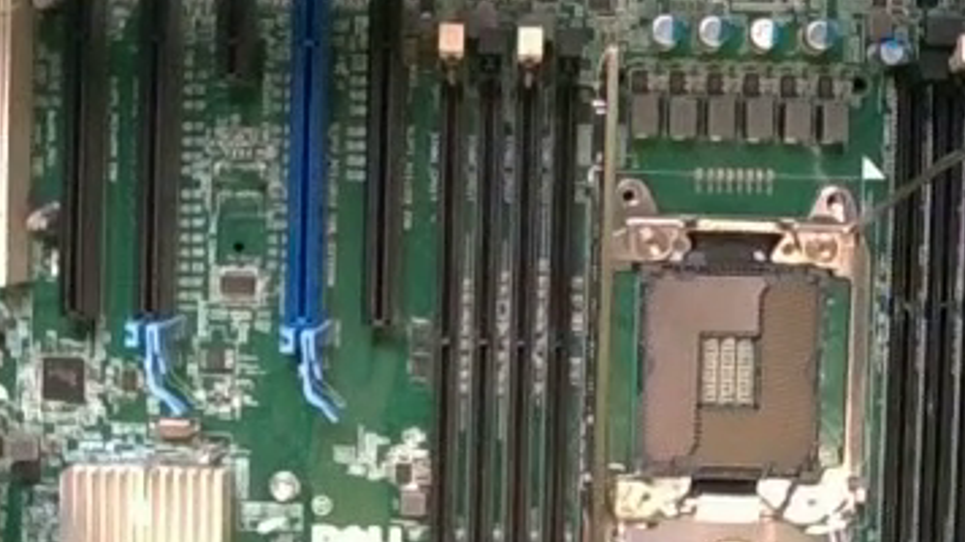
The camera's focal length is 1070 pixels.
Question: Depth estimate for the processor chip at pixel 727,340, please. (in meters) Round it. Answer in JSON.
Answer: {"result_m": 0.30}

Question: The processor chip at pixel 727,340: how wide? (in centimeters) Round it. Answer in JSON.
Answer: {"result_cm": 5}

